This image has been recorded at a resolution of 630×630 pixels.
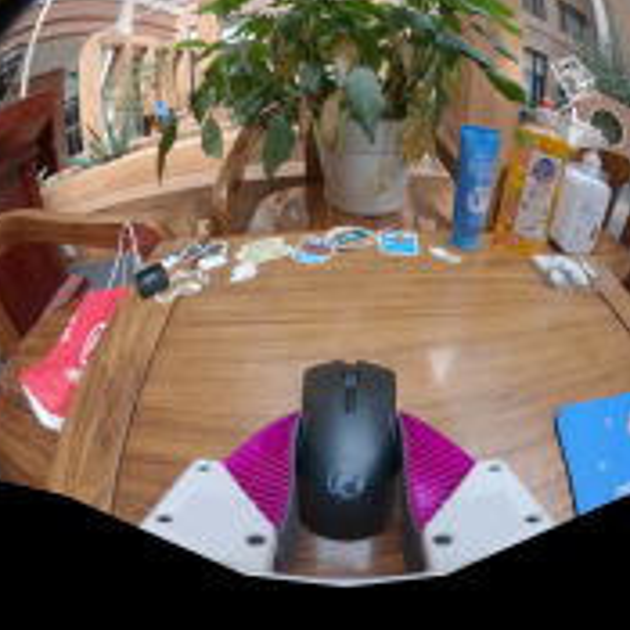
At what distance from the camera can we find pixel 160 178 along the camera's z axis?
0.719 metres

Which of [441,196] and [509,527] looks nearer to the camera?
[509,527]

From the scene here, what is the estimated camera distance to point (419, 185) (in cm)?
115.8

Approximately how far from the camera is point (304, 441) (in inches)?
5.25

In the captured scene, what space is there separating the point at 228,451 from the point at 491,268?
0.341 m

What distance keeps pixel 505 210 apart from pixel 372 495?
0.389 metres

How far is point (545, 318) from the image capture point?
0.874 feet

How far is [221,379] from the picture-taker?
237 mm

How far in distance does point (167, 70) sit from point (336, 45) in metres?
6.479

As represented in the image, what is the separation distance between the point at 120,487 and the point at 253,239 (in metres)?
0.334

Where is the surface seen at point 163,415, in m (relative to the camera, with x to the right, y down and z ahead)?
(-0.117, 0.077, 0.212)

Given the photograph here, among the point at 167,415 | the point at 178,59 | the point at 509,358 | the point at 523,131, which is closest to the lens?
the point at 167,415

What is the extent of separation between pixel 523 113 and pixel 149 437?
771.4 centimetres

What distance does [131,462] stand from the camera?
17.9cm

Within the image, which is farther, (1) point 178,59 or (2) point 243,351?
(1) point 178,59

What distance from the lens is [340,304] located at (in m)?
0.299

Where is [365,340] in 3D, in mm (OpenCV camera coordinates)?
(42, 21, 262)

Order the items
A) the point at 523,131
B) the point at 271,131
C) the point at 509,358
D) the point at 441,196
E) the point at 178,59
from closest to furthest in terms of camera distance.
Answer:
1. the point at 509,358
2. the point at 523,131
3. the point at 271,131
4. the point at 441,196
5. the point at 178,59

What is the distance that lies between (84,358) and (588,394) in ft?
2.226

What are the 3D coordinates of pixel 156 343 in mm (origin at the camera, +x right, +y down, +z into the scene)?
(-149, 28, 268)

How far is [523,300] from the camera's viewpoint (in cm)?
28.9

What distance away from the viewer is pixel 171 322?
290mm

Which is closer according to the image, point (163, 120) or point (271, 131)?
point (271, 131)
